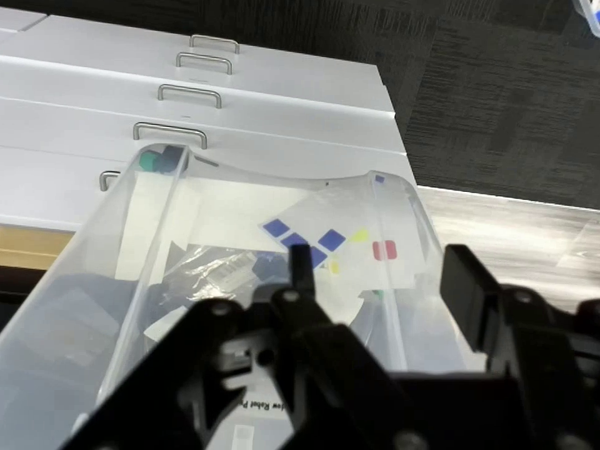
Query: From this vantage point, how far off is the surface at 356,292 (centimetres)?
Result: 29.3 cm
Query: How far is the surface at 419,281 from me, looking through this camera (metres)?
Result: 0.293 m
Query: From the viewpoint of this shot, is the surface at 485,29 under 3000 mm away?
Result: yes
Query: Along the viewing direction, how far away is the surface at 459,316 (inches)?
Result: 6.0 in
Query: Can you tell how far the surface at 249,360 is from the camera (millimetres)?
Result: 116 mm
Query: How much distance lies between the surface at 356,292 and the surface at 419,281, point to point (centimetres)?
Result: 4.0 cm
